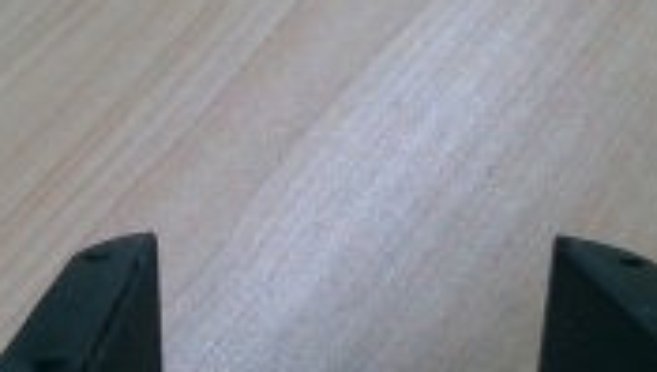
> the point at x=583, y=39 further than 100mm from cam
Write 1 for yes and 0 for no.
1
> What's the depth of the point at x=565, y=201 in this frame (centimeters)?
About 13.5cm.
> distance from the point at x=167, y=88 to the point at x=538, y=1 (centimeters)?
Looks like 7.3cm.
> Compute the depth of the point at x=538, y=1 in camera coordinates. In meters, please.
About 0.159m.
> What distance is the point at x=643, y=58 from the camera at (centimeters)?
Depth: 14.9cm.
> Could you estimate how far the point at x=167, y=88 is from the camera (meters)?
Close to 0.160m.
